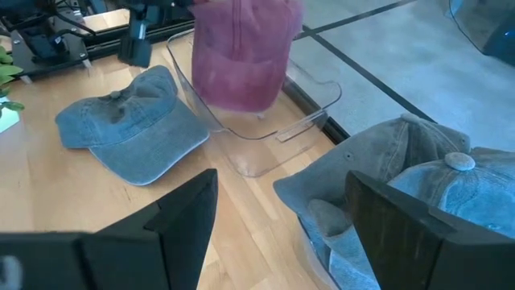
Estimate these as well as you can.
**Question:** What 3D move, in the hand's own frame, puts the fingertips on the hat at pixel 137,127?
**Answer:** left by 0.186 meters, down by 0.055 meters and forward by 0.268 meters

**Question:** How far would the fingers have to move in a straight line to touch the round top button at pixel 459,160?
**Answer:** 0.138 meters

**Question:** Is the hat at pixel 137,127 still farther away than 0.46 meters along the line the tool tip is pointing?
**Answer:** nope

